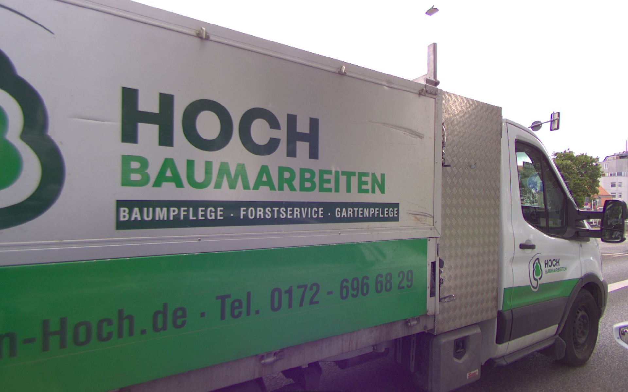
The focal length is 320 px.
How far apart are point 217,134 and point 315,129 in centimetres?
47

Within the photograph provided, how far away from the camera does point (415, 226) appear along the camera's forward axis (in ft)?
6.49

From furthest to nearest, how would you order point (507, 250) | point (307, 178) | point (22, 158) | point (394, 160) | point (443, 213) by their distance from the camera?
point (507, 250) → point (443, 213) → point (394, 160) → point (307, 178) → point (22, 158)

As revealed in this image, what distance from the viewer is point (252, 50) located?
1216 millimetres

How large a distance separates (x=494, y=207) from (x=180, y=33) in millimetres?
2554

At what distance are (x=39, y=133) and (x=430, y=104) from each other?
1953 millimetres

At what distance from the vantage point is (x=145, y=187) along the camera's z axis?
3.59ft

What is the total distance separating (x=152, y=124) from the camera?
1.02 metres

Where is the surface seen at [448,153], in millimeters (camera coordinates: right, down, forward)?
(825, -270, 2011)

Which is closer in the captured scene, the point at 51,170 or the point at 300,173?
the point at 51,170

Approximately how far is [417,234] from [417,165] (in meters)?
0.41

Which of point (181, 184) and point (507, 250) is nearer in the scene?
point (181, 184)

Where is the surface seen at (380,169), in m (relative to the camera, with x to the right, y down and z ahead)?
(0.36, -0.15, 1.78)

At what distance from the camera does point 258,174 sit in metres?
1.25

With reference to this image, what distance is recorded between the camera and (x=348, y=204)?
162 cm

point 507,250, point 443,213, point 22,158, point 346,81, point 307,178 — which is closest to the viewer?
point 22,158

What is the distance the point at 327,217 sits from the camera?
59.0 inches

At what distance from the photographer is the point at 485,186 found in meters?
2.36

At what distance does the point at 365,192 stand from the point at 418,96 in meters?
0.80

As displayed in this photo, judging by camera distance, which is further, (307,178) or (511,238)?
(511,238)

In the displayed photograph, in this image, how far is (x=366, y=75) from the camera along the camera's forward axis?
1.66 m

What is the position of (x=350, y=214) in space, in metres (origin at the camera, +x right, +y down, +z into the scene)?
(0.17, 0.08, 1.62)

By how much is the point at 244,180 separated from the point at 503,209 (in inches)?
90.2
